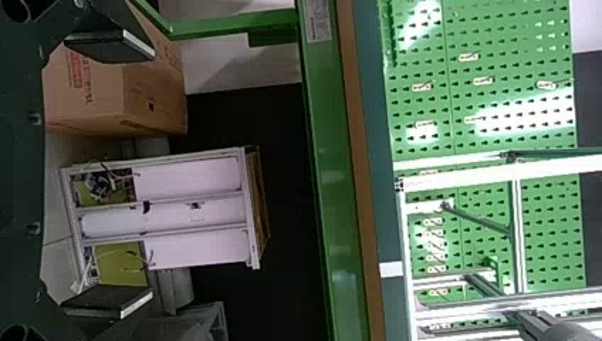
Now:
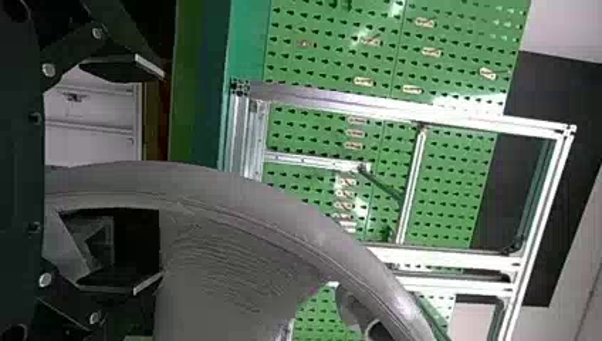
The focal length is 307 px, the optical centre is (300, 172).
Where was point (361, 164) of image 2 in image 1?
[443, 201]
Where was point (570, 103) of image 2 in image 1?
out of view
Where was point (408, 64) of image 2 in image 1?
[463, 98]
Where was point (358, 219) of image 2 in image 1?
[453, 256]
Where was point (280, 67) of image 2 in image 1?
hidden
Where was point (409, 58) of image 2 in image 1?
[463, 92]
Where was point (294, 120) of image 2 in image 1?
hidden
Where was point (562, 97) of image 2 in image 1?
out of view
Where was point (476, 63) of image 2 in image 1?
[531, 78]
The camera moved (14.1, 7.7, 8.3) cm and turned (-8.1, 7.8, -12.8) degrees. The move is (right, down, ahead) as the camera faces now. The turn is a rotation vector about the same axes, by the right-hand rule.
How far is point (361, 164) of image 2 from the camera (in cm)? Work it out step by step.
In image 1: (443, 201)
Lens distortion: small
Corrected for the turn = (443, 201) rotated by (8.1, -7.8, 12.8) degrees = (390, 182)
Disparity in x = 390 - 361 = 29 px
Pixels from centre = 390 - 300 = 90 px
Depth = (focal length * move right - pixels from centre * move ahead) / disparity = (307 * 14.1 - 90 * 8.3) / 29 = (4328.7 - 747) / 29 = 3581.7 / 29 = 123.5 cm
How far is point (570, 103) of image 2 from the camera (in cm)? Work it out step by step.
In image 1: out of view, so can't triangulate
Depth by eye: about 134.3 cm
